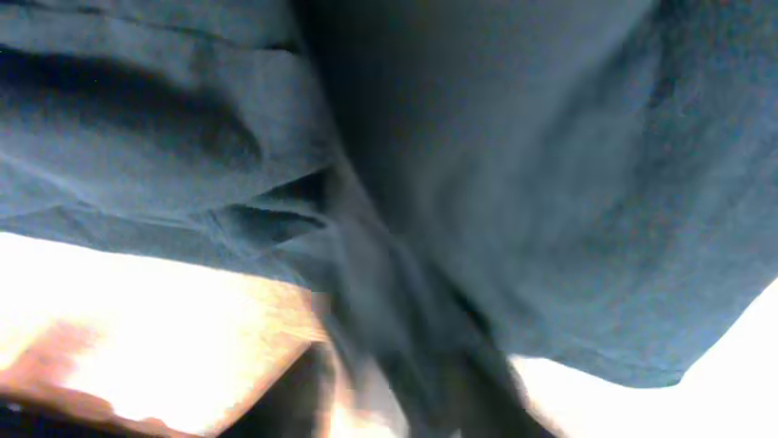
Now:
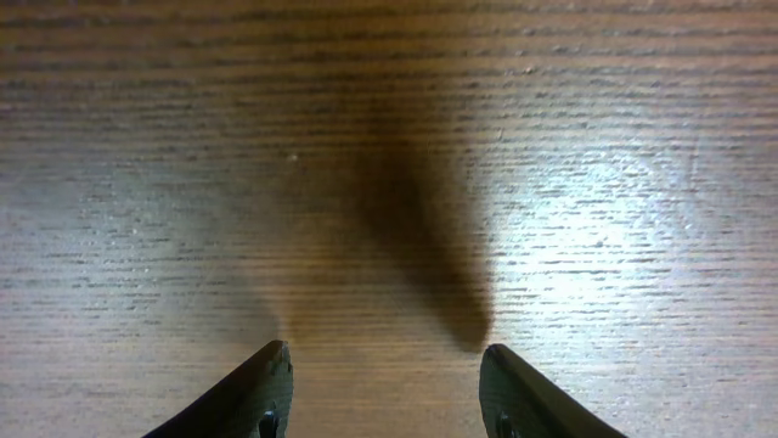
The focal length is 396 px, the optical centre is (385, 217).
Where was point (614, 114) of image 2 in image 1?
out of view
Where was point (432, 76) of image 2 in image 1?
out of view
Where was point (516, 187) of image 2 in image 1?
out of view
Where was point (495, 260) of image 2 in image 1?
out of view
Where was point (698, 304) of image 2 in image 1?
out of view
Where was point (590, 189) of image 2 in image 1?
out of view
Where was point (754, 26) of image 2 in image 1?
out of view
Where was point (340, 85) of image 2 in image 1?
out of view
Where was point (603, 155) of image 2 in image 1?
out of view
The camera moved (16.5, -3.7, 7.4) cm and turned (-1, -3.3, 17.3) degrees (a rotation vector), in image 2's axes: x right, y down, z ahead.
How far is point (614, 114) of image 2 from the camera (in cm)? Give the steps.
Same point in image 1: out of view, so can't triangulate
Estimated depth ≈ 6.9 cm
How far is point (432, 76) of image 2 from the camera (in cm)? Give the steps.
Same point in image 1: out of view, so can't triangulate
Estimated depth ≈ 6.7 cm
